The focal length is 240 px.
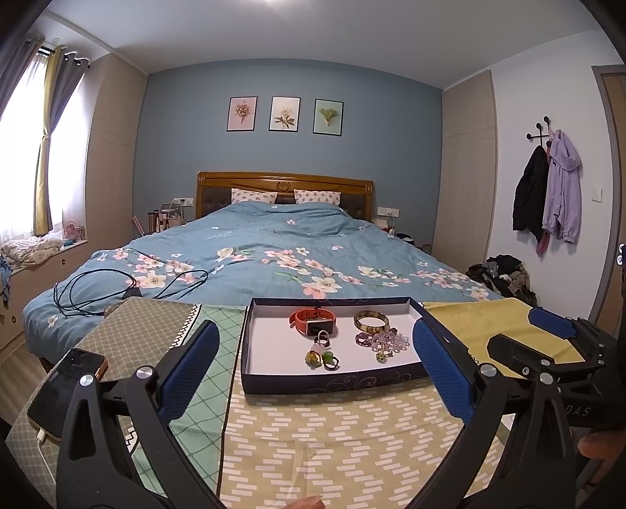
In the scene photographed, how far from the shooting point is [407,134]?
7.630 ft

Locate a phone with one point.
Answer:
(65, 394)

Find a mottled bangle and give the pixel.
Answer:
[371,320]

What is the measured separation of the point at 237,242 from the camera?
101.3 centimetres

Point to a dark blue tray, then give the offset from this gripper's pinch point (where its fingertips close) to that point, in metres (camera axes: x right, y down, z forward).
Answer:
(324,382), offset (0.010, 0.104, 0.101)

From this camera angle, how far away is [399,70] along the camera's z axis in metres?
2.006

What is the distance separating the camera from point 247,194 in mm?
2133

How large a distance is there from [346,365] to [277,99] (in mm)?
2559

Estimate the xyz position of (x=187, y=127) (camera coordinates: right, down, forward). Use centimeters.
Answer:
(-139.2, -135.8, 208.7)

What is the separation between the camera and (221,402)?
0.665ft

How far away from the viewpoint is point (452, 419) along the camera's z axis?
18.5 centimetres

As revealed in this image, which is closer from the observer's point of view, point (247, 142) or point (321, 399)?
point (321, 399)

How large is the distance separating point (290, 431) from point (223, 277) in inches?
20.91

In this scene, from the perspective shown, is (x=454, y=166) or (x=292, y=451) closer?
(x=292, y=451)

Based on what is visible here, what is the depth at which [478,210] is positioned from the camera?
6.111ft

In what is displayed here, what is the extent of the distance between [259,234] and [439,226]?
7.203 ft

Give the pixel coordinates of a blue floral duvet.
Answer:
(282, 250)

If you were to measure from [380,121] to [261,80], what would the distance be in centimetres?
136.7

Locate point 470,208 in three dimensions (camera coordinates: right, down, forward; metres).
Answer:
(1.514, -0.427, 1.989)

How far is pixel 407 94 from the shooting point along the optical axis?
2200 mm

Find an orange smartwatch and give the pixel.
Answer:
(313,320)

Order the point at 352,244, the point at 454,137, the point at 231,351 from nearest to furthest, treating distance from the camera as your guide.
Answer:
the point at 231,351
the point at 352,244
the point at 454,137
